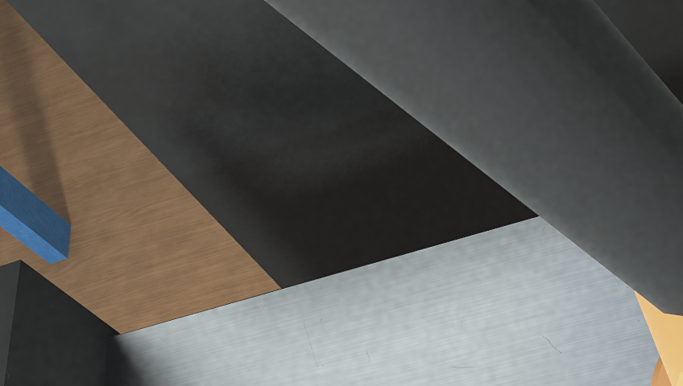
| proximity winner the point at [35, 133] vs the point at [660, 361] | the point at [660, 361] |
| proximity winner the point at [136, 380] vs the point at [661, 370] | the point at [661, 370] |
| proximity winner the point at [416, 72] vs the point at [188, 182] | the point at [416, 72] |
| estimated depth of the point at [537, 66] | 25.8 cm |
